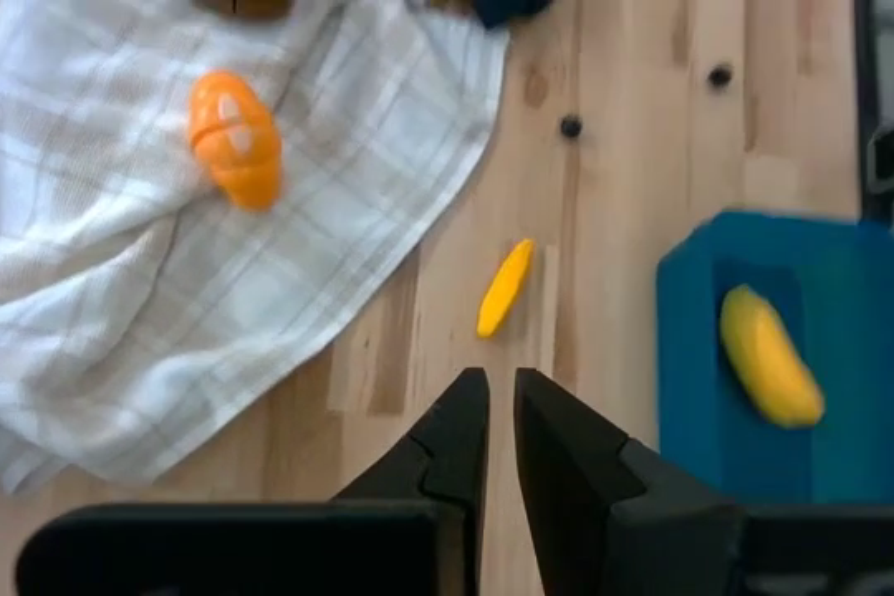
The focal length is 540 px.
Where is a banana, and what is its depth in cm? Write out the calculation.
Position in the image: (772, 370)
Edge pixels: (729, 293), (803, 426)
Apparent span = sqrt((803 - 729)^2 + (426 - 293)^2) = 152 px
True span ≈ 9.2 cm
Distance from the camera = focal length * true span / apparent span = 540 * 9.2 / 152 = 32.7 cm
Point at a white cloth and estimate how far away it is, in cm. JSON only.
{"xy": [131, 300], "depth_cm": 27.1}
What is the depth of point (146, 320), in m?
0.287
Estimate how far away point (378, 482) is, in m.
0.062
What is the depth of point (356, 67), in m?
0.331
